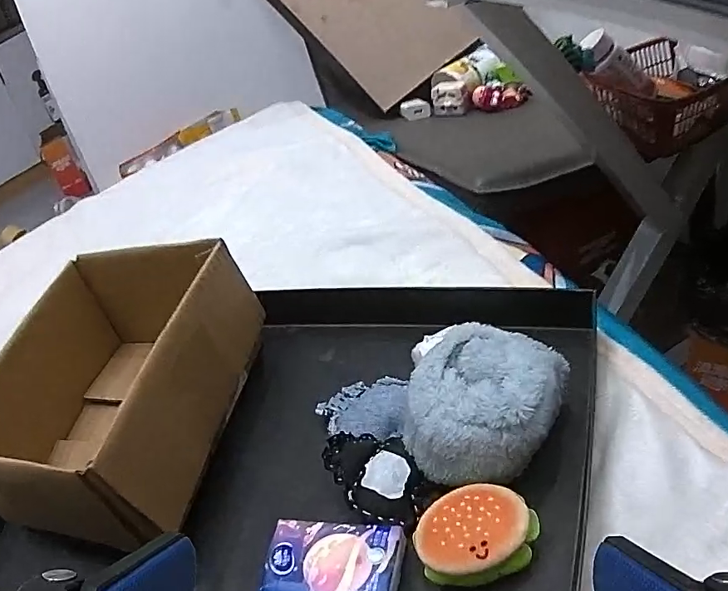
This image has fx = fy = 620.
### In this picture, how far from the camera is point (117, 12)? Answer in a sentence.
Point (117, 12) lies at roughly 1521 mm from the camera.

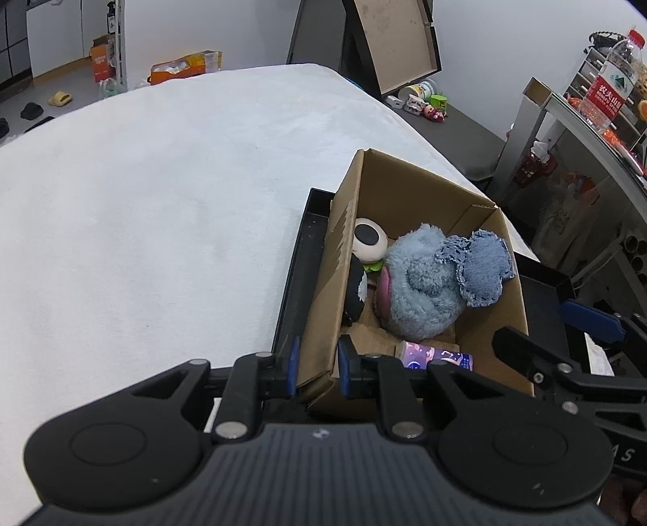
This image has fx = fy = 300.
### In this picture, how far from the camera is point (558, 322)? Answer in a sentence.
Point (558, 322) lies at roughly 332 mm from the camera.

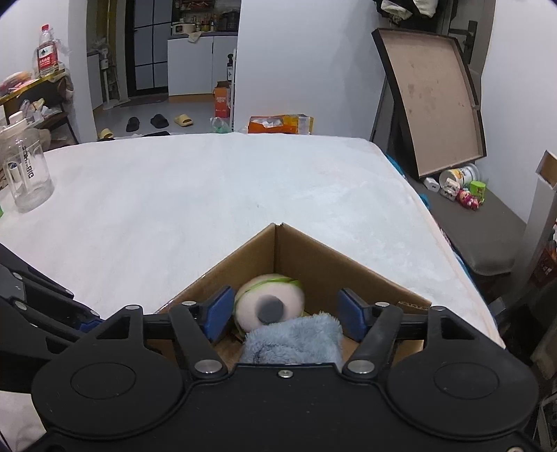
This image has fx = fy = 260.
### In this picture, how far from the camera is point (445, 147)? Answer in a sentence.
Point (445, 147) lies at roughly 605 mm from the camera.

